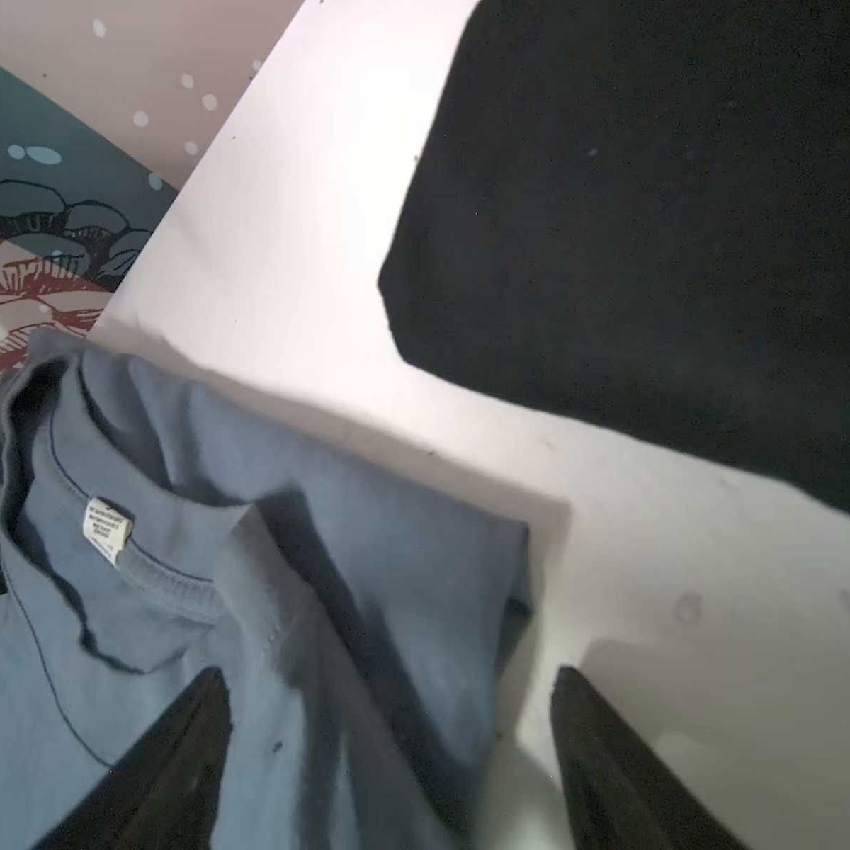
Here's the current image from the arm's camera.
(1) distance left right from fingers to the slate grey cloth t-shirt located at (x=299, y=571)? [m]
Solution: left 0.023 m
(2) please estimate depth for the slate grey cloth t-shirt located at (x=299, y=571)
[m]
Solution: ~0.122 m
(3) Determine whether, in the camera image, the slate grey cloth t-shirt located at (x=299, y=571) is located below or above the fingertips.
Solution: above
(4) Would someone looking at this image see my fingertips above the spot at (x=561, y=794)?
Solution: yes
